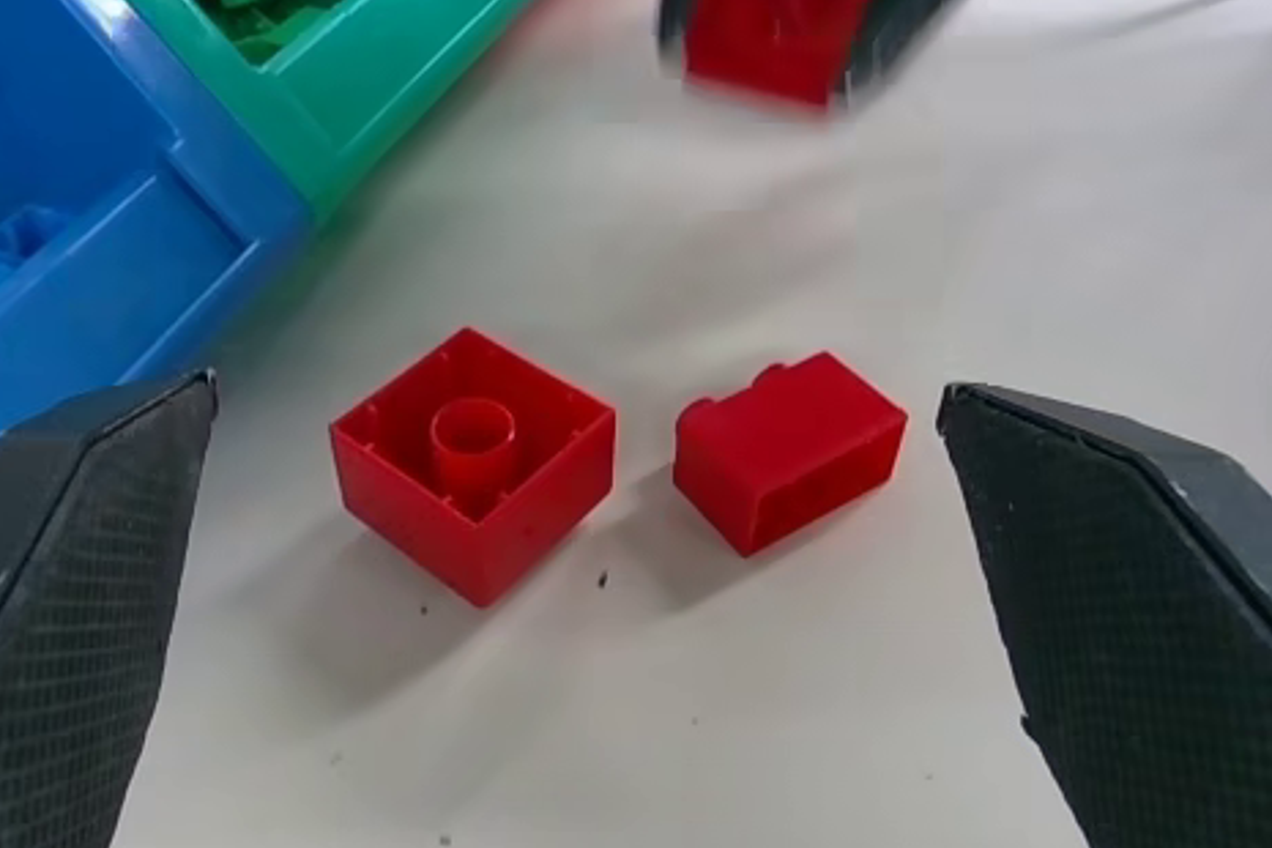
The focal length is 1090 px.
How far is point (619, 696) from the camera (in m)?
0.16
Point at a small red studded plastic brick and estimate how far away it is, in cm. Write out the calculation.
Location: (770, 458)
Opposite edges: (689, 497), (880, 395)
Apparent size = sqrt((880 - 689)**2 + (497 - 395)**2) = 217 px
Actual size ~ 3.5 cm
Depth = focal length * actual size / apparent size = 1090 * 3.5 / 217 = 17.6 cm
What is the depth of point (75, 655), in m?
0.07
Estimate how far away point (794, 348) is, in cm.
20.9
